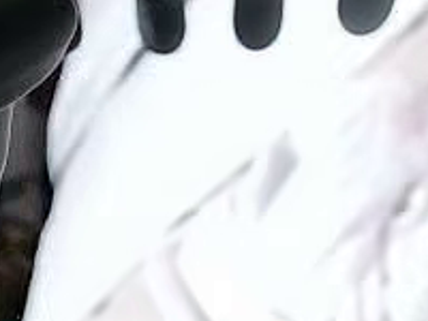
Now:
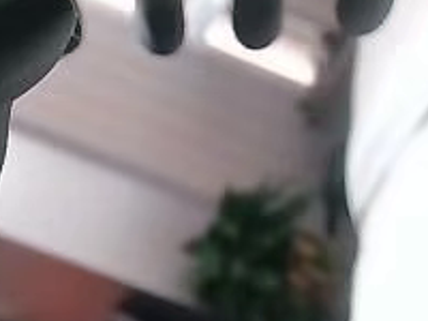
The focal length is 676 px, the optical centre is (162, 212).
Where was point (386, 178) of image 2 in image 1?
[84, 138]
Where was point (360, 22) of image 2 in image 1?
on the gripper
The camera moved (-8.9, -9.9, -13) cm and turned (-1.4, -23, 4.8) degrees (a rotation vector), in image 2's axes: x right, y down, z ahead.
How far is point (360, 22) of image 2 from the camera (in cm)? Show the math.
In image 1: it moves with the camera, so can't triangulate
Depth by eye ≈ 17.8 cm
